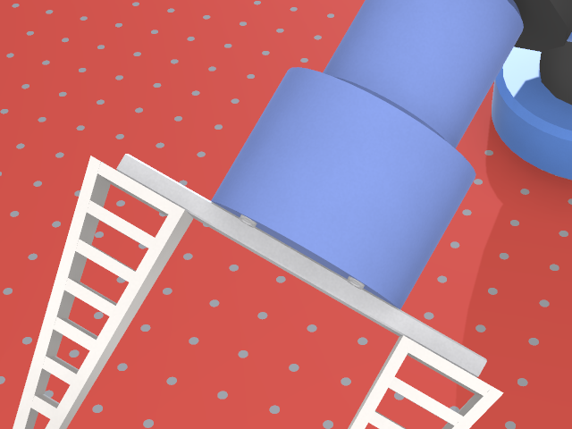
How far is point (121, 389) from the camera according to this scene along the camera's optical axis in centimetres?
56.7

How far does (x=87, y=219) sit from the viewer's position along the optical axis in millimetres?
336

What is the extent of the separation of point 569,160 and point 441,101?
0.348 m

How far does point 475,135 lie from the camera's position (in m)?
0.697

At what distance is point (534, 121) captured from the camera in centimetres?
65.3

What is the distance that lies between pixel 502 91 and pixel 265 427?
0.830ft

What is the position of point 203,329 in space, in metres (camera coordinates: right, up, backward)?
(-0.042, -0.059, -0.593)

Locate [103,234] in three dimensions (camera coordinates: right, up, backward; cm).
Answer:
(-10.2, -1.1, -64.6)

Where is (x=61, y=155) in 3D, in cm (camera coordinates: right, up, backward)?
(-13.5, 3.6, -69.7)

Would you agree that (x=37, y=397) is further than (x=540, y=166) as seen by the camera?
No

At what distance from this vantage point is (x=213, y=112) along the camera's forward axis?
0.722m

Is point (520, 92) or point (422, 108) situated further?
point (520, 92)

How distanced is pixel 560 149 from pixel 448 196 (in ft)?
1.134

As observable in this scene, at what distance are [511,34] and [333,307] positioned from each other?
28.7cm

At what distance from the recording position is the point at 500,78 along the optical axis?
68.2 centimetres

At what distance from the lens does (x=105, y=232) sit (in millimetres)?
647

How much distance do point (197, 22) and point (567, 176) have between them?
280 millimetres

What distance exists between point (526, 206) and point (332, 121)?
0.360 meters

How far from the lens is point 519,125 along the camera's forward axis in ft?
2.174

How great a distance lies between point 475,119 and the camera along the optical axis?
27.87 inches

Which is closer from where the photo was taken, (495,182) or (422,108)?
(422,108)
